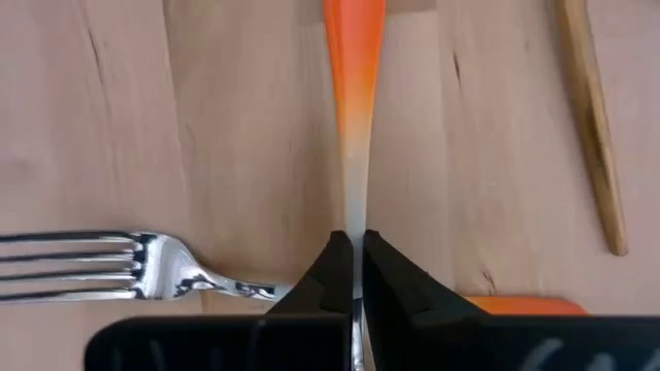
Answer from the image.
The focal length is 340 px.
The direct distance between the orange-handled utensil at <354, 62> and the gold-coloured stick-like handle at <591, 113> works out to 83 mm.
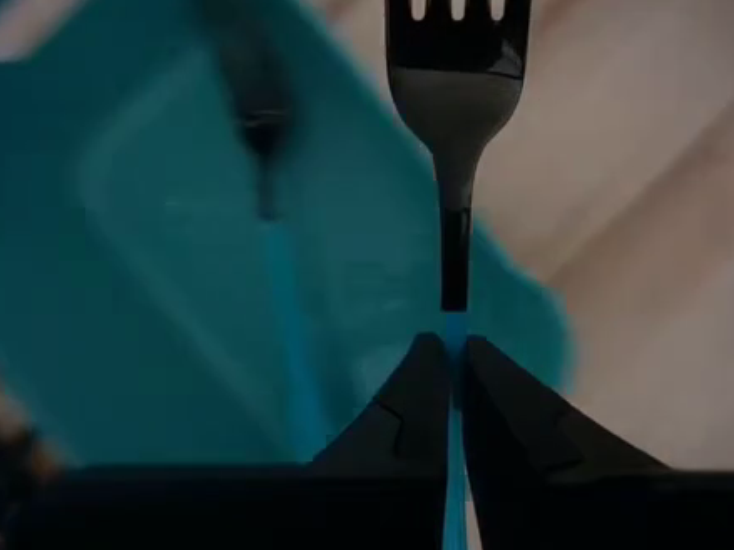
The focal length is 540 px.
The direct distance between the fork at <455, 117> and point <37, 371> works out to 163 mm.
